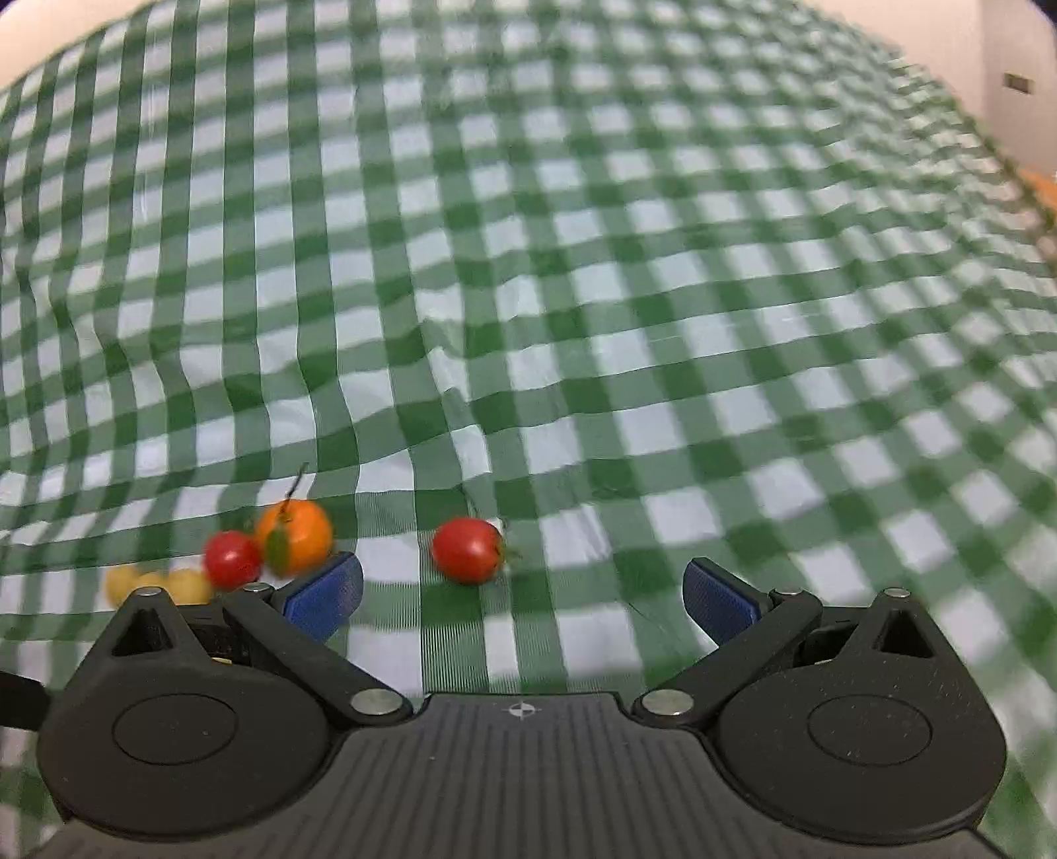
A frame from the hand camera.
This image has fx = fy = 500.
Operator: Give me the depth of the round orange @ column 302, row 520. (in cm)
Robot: 22.0 cm
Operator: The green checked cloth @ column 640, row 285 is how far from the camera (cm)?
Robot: 32.7 cm
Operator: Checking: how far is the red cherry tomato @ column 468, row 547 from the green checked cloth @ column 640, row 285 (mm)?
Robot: 219 mm
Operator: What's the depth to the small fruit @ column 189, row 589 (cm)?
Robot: 19.3 cm
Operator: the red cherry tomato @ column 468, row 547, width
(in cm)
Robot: 3.4 cm
